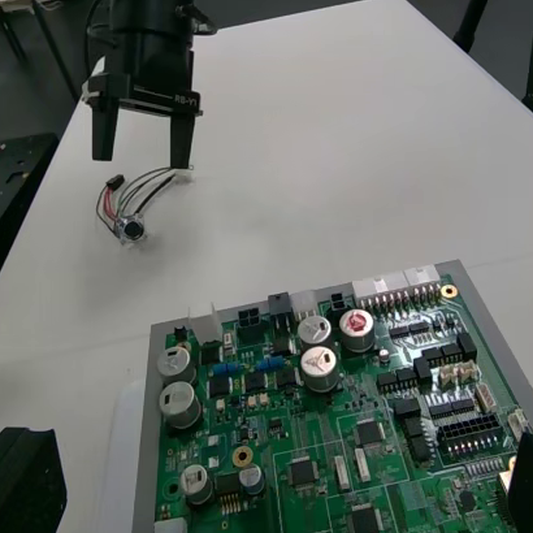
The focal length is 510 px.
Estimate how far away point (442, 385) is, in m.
0.247
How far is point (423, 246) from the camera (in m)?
0.527
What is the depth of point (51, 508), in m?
0.096
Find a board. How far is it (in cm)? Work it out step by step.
Location: (416, 447)
Endpoints: (157, 473), (515, 400)
Size in pixels = √((515 - 157)² + (473 - 400)²) = 365 px
Physical size ≈ 17.1 cm
Distance = focal length · physical size / size in pixels = 510 · 17.1 / 365 = 23.9 cm
